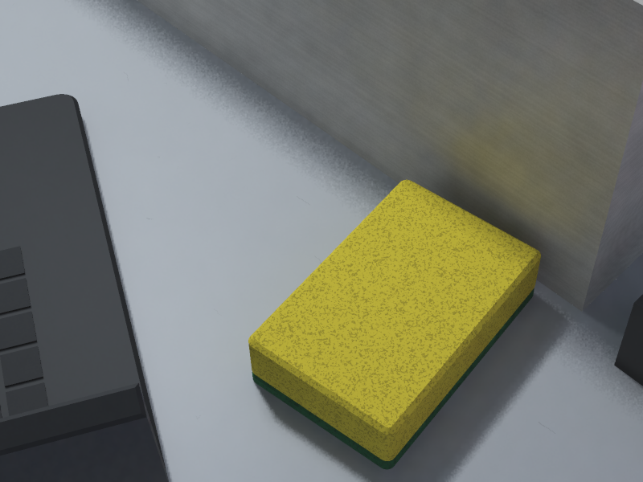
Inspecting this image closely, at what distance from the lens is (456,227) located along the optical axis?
51.7 cm

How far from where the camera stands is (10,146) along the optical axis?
579mm

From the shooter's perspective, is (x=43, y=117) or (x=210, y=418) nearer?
(x=210, y=418)

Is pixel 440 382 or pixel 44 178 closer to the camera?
pixel 440 382

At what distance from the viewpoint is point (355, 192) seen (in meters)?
0.572

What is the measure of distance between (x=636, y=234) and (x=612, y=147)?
8.4 cm

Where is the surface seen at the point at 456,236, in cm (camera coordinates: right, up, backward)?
(5.9, 0.2, -51.4)

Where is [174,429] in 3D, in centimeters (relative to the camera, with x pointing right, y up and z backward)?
(-6.1, -7.8, -49.2)

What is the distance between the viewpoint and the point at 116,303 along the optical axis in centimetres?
51.8

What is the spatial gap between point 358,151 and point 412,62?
0.086 m

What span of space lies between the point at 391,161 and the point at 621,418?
0.163 meters

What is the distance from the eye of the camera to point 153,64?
0.631m

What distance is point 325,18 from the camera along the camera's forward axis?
53.8cm

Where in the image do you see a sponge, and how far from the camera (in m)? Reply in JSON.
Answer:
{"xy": [394, 321], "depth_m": 0.486}

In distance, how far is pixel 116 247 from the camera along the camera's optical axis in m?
0.553

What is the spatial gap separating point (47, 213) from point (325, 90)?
14.5cm

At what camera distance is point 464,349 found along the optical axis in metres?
0.479

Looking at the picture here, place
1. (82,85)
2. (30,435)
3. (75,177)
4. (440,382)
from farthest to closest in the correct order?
(82,85) > (75,177) > (440,382) > (30,435)
